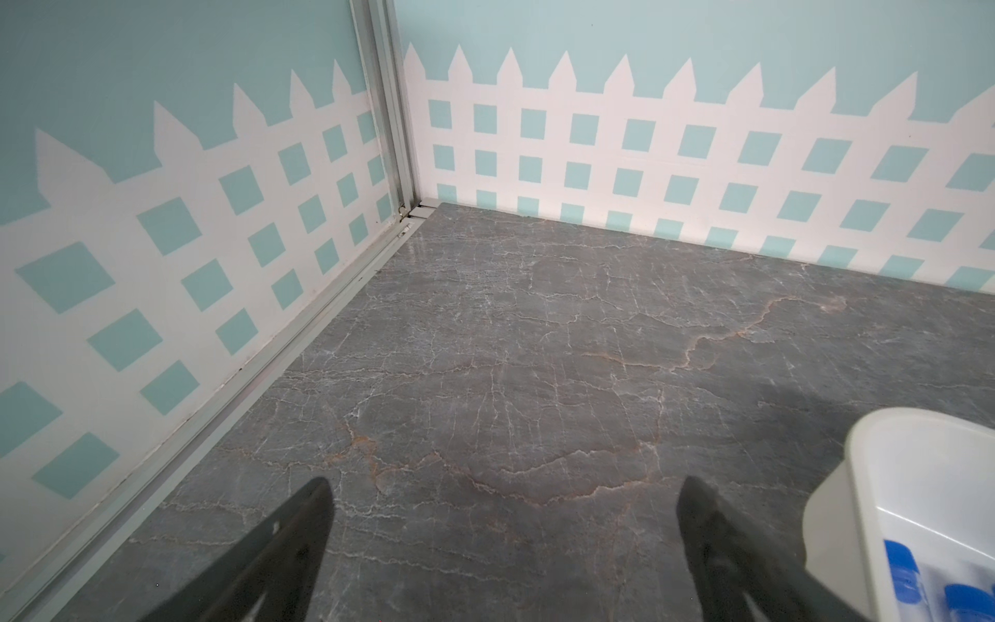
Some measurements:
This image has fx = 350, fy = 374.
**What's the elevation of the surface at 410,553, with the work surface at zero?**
0 mm

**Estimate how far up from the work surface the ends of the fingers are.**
106 mm

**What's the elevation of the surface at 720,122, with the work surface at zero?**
106 mm

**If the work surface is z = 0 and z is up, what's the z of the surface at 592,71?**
140 mm

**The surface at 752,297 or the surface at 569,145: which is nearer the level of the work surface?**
the surface at 752,297

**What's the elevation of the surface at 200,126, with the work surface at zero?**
131 mm

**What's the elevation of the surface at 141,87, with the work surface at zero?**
158 mm

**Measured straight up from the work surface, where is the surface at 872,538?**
64 mm

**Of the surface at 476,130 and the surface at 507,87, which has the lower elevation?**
the surface at 476,130

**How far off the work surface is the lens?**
206 mm

